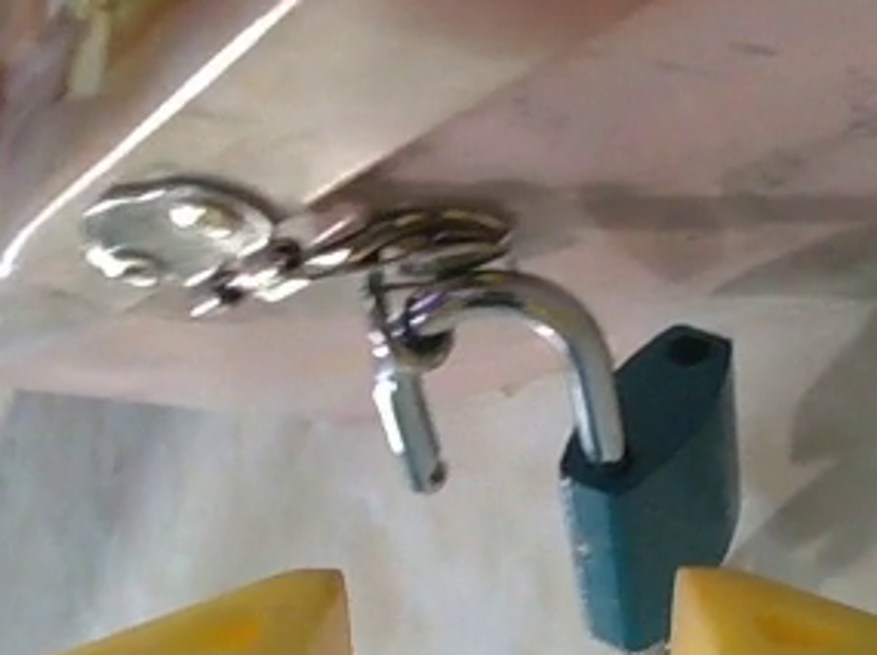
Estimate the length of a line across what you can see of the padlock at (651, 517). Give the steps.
True span ≈ 3.1 cm
Edges: (642, 350), (659, 645)
Span in pixels = √((659 − 642)² + (645 − 350)²) = 295 px
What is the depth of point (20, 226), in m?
0.100
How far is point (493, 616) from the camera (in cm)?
17.5
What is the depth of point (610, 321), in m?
0.139
